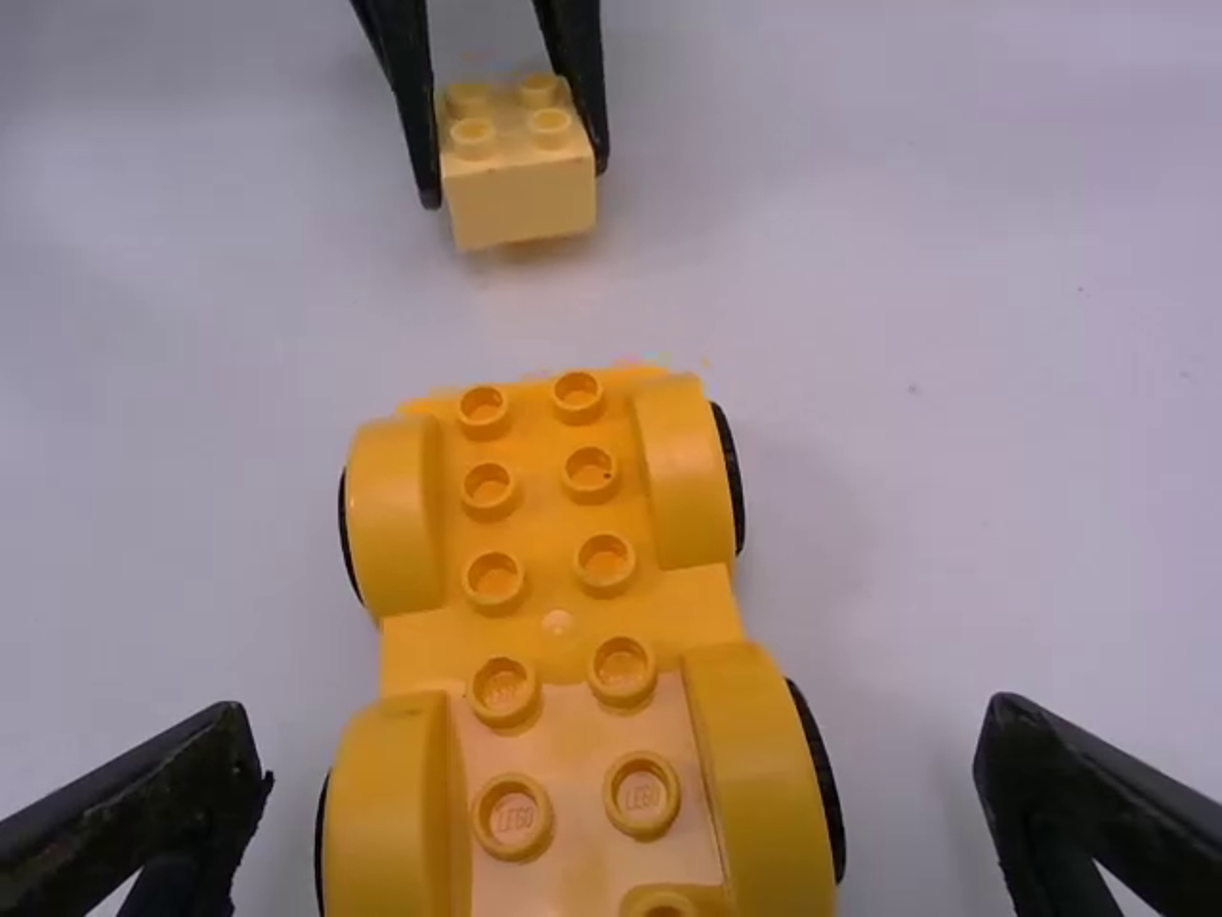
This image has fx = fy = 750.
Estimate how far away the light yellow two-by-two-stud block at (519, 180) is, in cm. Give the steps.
Actual size ≈ 3.5 cm
Edge pixels: (507, 89), (527, 239)
Size in pixels = √((527 - 507)² + (239 - 89)²) = 151 px
Distance from the camera = focal length × actual size / size in pixels = 750 × 3.5 / 151 = 17.4 cm
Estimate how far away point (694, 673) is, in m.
0.10
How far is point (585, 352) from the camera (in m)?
0.17
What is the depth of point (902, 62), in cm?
22.3
